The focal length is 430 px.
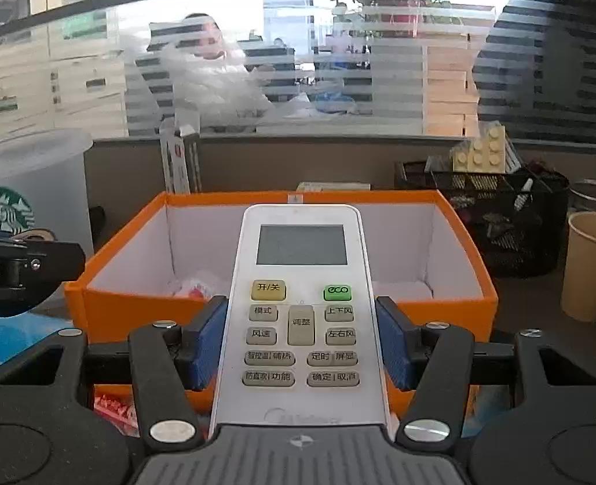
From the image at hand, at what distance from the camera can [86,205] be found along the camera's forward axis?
457 mm

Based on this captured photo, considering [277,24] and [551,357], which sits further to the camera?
[277,24]

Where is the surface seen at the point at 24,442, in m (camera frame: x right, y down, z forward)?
(-0.040, 0.030, 0.049)

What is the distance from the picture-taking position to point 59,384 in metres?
0.065

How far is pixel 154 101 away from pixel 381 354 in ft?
1.830

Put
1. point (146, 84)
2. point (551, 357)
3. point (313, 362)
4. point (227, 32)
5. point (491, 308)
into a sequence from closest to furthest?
point (551, 357), point (313, 362), point (491, 308), point (227, 32), point (146, 84)

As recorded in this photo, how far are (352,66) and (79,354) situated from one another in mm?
508

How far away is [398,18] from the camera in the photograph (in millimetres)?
471

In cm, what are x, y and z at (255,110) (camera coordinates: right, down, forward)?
(-5.7, -17.5, 55.8)

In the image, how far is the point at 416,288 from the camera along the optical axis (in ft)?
1.482

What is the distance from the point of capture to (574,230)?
1.150 ft

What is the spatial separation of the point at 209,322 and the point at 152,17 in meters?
0.554

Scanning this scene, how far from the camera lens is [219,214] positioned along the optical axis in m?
0.448

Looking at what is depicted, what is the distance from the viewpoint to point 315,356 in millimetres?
130

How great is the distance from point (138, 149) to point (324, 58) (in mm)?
299

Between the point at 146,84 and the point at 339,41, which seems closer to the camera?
the point at 339,41

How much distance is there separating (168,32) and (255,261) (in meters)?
0.499

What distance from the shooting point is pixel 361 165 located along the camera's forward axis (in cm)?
55.2

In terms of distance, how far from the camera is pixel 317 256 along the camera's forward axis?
16.5cm

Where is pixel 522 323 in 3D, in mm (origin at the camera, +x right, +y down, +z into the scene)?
(220, 84, 383)

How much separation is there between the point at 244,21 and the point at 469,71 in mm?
297

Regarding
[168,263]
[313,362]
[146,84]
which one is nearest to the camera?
[313,362]

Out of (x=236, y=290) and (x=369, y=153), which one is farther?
(x=369, y=153)
